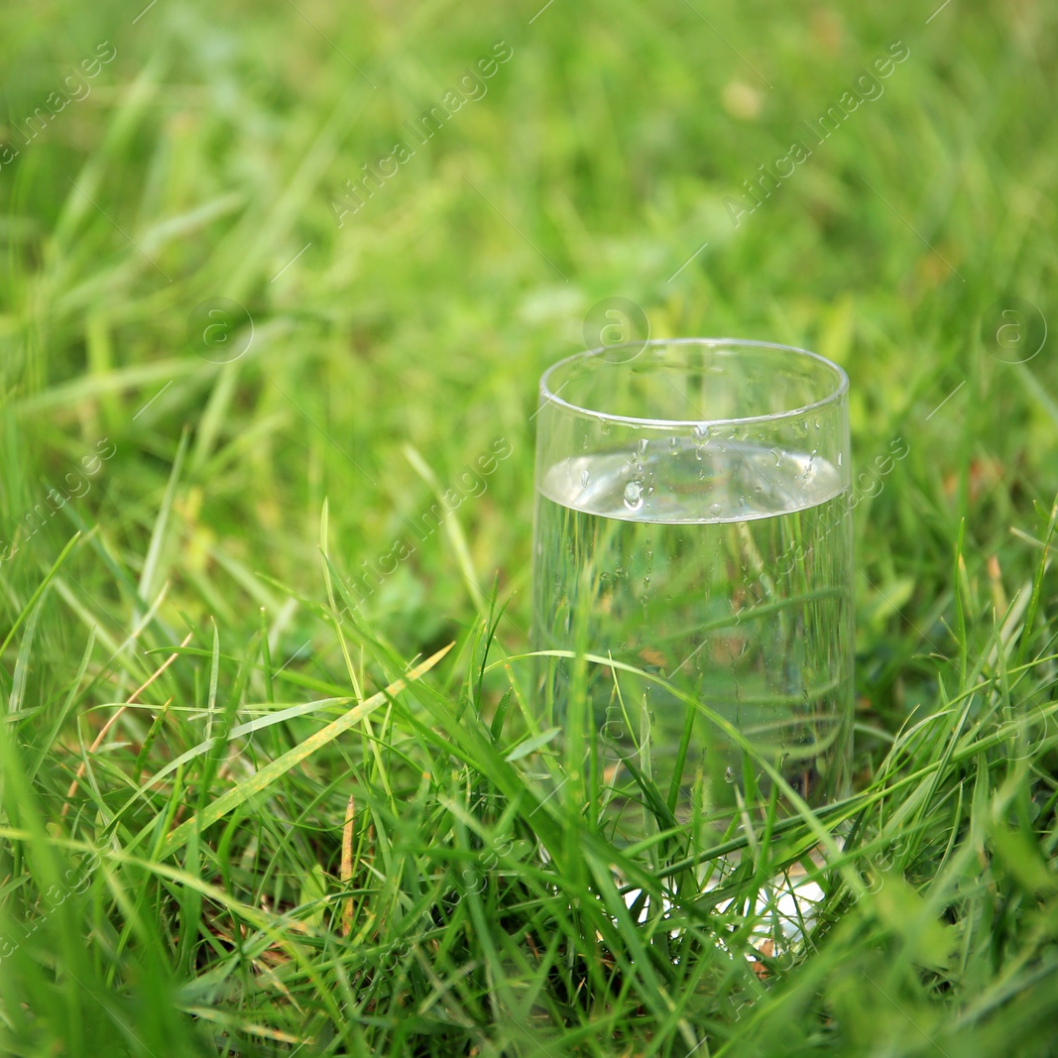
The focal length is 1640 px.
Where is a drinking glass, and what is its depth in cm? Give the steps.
Position in the image: (695, 581)
Opposite edges: (690, 338), (704, 833)
Apparent size = √((704 - 690)² + (833 - 338)²) = 495 px
Physical size ≈ 10.8 cm
Distance = focal length × physical size / apparent size = 1640 × 10.8 / 495 = 35.8 cm
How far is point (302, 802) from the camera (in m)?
0.365
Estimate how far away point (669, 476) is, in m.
0.367
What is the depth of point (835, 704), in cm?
35.8
